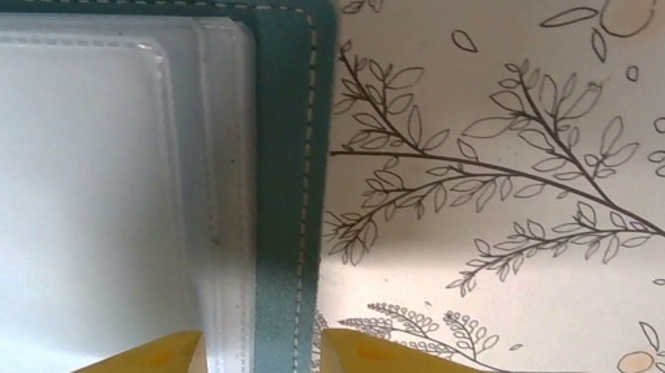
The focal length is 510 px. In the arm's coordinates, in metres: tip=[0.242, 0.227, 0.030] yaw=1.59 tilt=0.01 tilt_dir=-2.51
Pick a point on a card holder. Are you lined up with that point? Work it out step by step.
Card holder: at (280, 172)
Spot straight below the gripper: (263, 318)
Gap right in the picture ≈ 0.004 m
Gap up in the picture ≈ 0.032 m
Picture right, in the arm's axes = (cos(yaw), sin(yaw)) = (cos(1.59), sin(1.59)) = (-0.019, 1.000)
Picture up, in the arm's axes = (-sin(yaw), cos(yaw)) = (-1.000, -0.019)
Move = gap right * picture right + gap up * picture up = 0.004 * (-0.019, 1.000) + 0.032 * (-1.000, -0.019) = (-0.032, 0.003) m
Target = tip + move = (0.242, 0.227) + (-0.032, 0.003) = (0.210, 0.230) m
Length of the move = sqrt((-0.032)^2 + 0.003^2) = 0.032 m
Lined up (within 0.02 m)? 0.032 >= 0.02, so no
